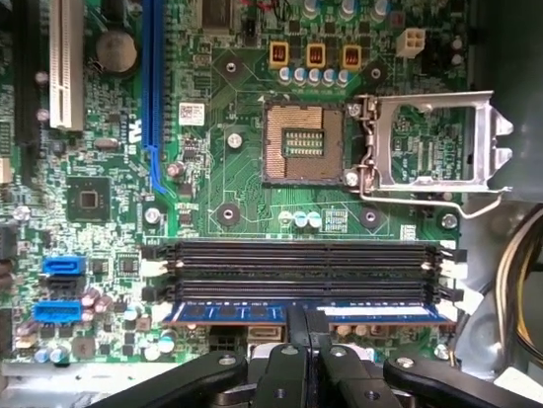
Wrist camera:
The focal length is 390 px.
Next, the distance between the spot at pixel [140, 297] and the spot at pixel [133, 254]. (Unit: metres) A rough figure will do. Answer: roughly 0.02 m
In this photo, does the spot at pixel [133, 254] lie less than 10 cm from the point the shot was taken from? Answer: nope
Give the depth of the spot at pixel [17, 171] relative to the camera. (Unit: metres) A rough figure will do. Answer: roughly 0.20 m
